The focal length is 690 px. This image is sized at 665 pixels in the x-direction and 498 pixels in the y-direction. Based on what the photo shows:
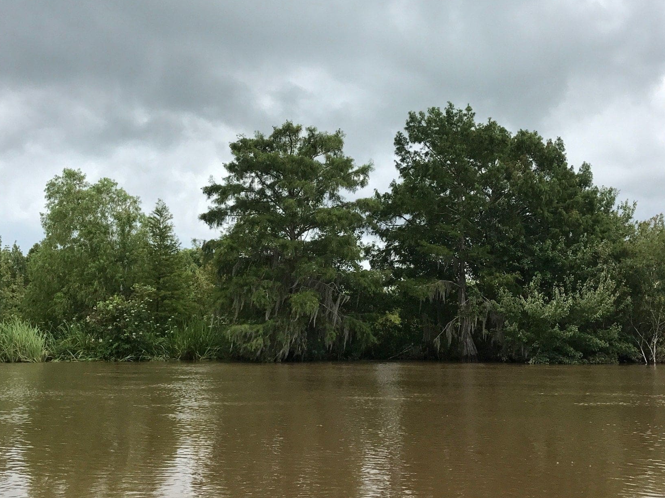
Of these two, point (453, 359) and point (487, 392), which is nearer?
point (487, 392)

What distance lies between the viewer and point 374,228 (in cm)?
3054

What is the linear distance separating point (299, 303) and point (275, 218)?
3.59m

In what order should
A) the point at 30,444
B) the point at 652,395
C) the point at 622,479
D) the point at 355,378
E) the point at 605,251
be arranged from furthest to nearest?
the point at 605,251, the point at 355,378, the point at 652,395, the point at 30,444, the point at 622,479

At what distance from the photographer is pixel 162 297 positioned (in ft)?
104

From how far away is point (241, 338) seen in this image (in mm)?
26152

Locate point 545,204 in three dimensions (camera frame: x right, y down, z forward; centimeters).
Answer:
(851, -178, 2774)

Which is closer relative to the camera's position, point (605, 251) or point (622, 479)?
point (622, 479)

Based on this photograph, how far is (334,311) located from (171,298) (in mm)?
8353

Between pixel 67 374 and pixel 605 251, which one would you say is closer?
pixel 67 374

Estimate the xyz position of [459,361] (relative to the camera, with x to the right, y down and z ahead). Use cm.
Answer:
(502, 447, 2763)

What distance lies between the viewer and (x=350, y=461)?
6692 millimetres

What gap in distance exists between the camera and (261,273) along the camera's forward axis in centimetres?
2729

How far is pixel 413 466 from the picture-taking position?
6465 millimetres

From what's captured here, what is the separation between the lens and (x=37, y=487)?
5.59 m

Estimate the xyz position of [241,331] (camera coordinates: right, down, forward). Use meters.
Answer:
(-3.38, 3.07, 26.00)

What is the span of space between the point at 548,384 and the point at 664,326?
13.8m

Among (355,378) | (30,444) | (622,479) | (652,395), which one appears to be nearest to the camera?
(622,479)

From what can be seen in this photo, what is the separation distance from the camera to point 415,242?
2934cm

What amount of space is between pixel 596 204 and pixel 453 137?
651cm

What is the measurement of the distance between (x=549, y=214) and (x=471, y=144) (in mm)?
4371

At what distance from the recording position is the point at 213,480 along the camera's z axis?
5867 mm

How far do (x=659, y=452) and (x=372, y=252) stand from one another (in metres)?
24.5
